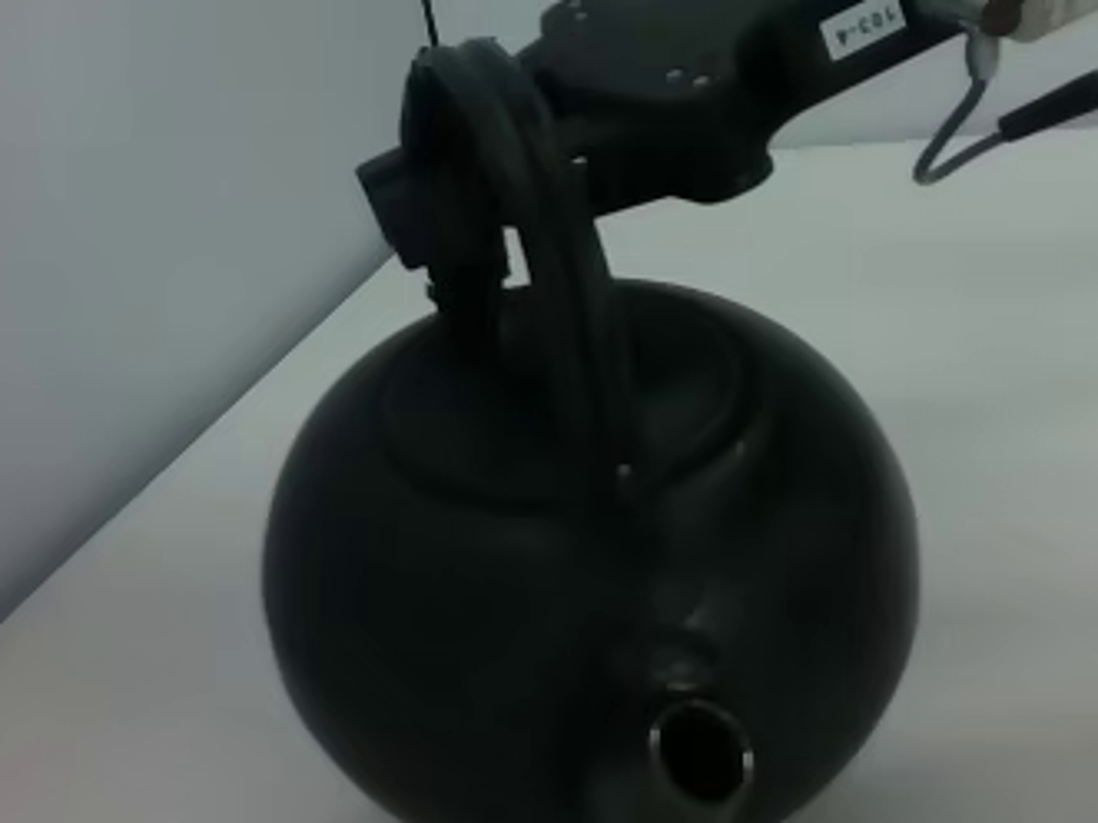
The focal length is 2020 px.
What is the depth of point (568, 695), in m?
0.35
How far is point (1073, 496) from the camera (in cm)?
55.4
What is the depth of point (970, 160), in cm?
82.7
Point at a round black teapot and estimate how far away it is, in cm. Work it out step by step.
Position in the image: (595, 532)
Opposite edges: (315, 737), (735, 307)
Apparent span = √((735 − 315)² + (737 − 307)²) = 601 px
Actual span ≈ 11.7 cm
Depth = focal length × actual span ÷ apparent span = 2020 × 11.7 ÷ 601 = 39.3 cm
